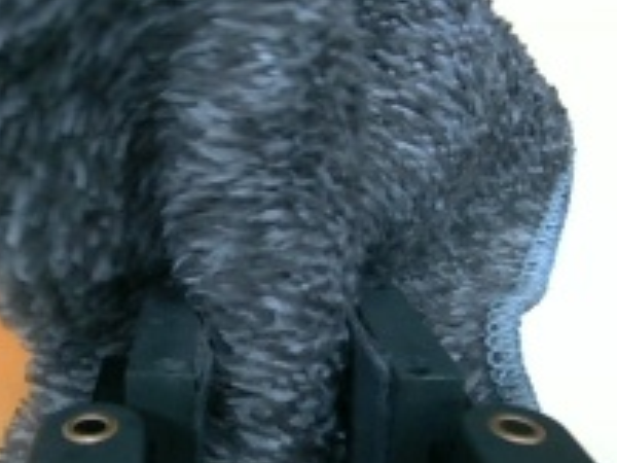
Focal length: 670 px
the camera and the spot at pixel (590, 316) less than 4 inches apart? (yes/no)
no
the camera and the spot at pixel (402, 362) less than 2 inches apart? (yes/no)
no
the camera and the spot at pixel (140, 1) less than 4 inches apart? (yes/no)
yes
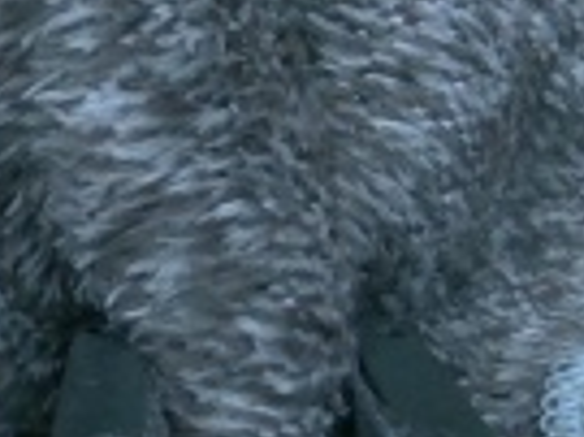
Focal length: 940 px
the camera and the spot at pixel (499, 330) less than 10 inches apart? (yes/no)
yes
the camera and the spot at pixel (201, 114) less than 2 inches apart? (yes/no)
no
the camera and the spot at pixel (97, 97) less than 7 inches apart? (yes/no)
yes
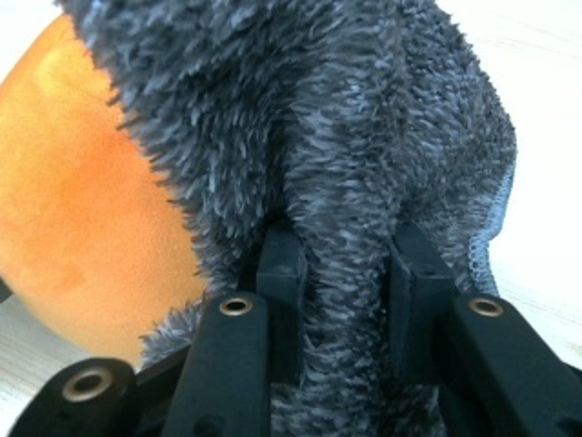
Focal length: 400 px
the camera and the spot at pixel (531, 284) less than 4.1 inches apart? (yes/no)
no
the camera and the spot at pixel (280, 139) less than 2.5 inches apart? (yes/no)
no
the camera and the spot at pixel (404, 294) less than 5.3 inches apart? (yes/no)
yes
